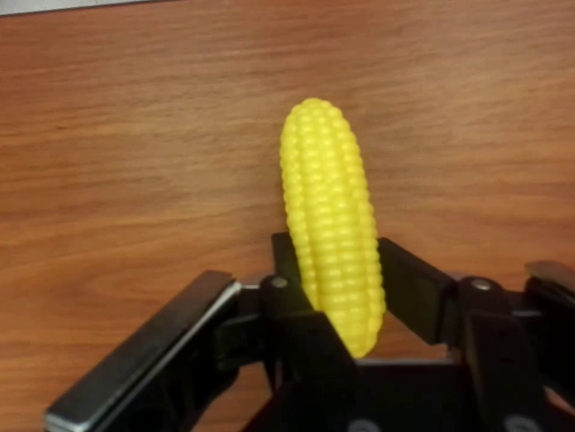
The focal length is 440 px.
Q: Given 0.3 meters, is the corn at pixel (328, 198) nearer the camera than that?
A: Yes
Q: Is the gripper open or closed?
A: It is partly closed, with its fingers apart on either side of an object.
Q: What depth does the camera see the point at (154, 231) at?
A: 0.193 meters
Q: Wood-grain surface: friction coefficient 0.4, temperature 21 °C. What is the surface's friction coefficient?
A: It is 0.4.
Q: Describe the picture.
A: A yellow ear of corn, probably a toy, sits between the black fingers of a gripper above a brown wood-grain surface.
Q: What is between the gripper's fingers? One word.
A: Corn
